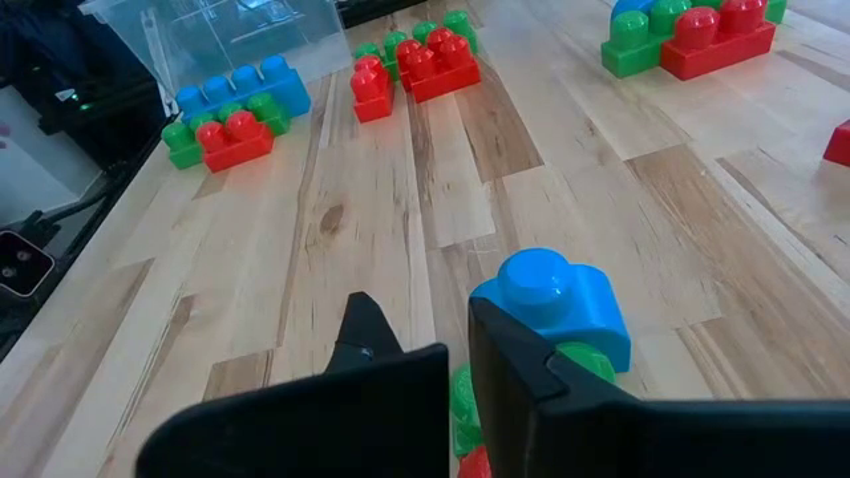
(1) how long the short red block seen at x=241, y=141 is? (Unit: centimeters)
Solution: around 6.3 centimeters
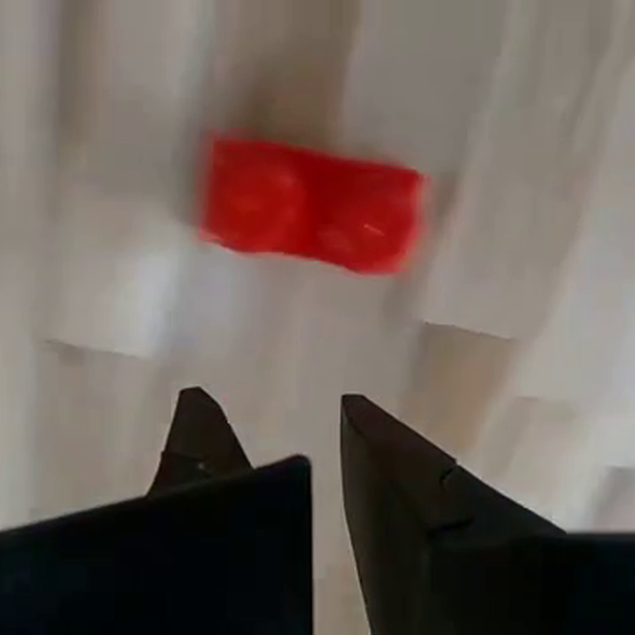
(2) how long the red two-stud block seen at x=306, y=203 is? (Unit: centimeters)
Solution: around 6.3 centimeters
